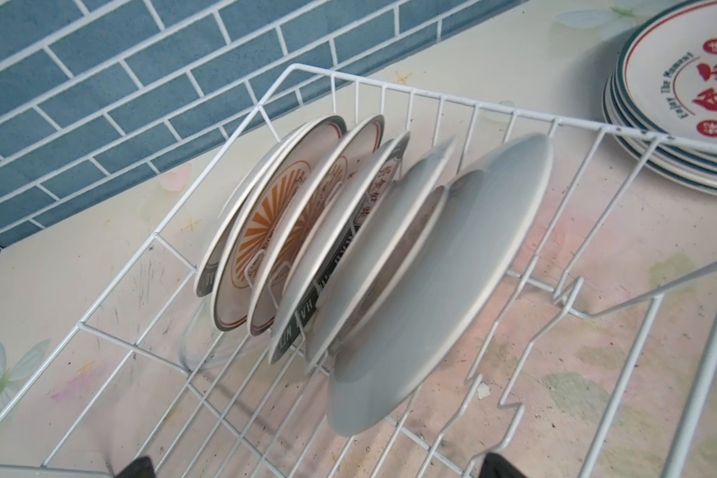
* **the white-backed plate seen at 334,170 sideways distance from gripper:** Right 15 millimetres
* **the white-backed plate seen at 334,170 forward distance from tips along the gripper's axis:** 141 millimetres
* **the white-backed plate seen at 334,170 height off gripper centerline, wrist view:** Up 54 millimetres
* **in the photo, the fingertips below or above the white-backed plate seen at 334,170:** Below
